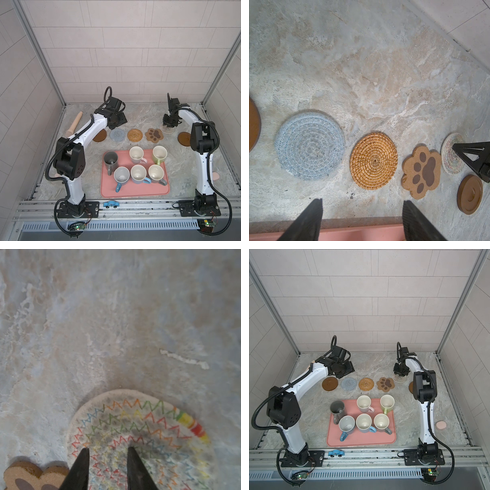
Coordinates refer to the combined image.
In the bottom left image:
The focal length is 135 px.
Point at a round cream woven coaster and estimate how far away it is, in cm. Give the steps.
Location: (138, 426)
Endpoints: (66, 439), (209, 439)
Size in the image = 209 - 66 = 143 px
Real size ≈ 10.3 cm
Depth = focal length · real size / size in the image = 135 · 10.3 / 143 = 9.7 cm
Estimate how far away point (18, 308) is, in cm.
9.8
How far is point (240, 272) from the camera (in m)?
0.06
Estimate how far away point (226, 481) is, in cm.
9.1
